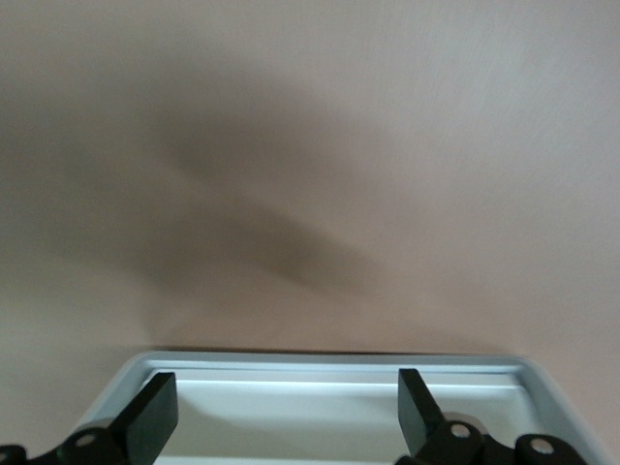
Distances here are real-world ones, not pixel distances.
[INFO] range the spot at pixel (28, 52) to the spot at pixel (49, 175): 70 millimeters
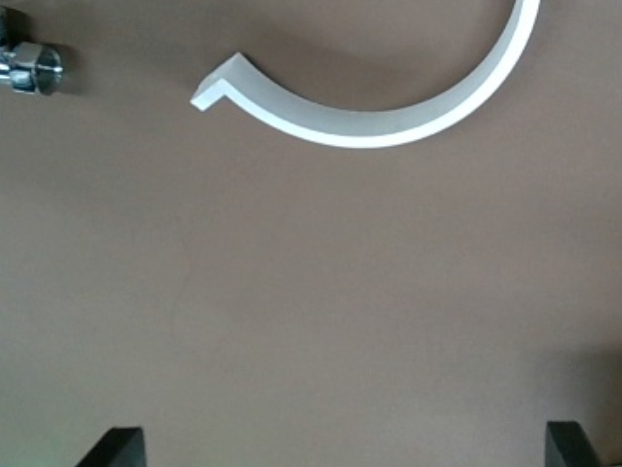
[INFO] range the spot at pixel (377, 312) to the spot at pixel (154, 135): 164 millimeters
